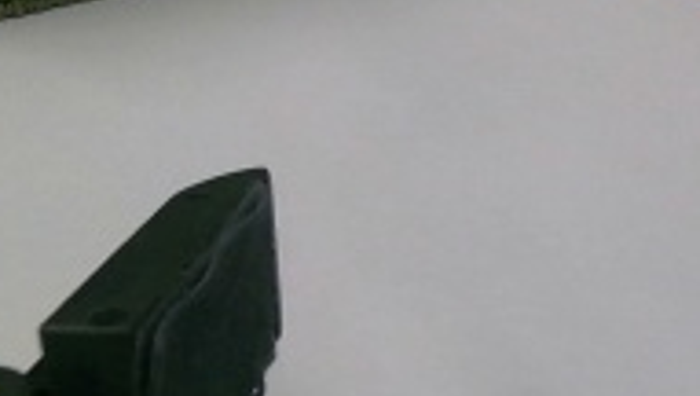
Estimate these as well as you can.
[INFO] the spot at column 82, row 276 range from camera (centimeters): 24.4
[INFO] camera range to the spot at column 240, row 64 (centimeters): 33.2
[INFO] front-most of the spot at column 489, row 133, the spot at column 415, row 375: spot at column 415, row 375
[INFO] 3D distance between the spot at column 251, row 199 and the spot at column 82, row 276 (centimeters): 16.6
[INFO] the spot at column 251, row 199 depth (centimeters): 9.2
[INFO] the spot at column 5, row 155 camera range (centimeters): 28.0
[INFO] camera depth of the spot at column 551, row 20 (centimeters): 38.6
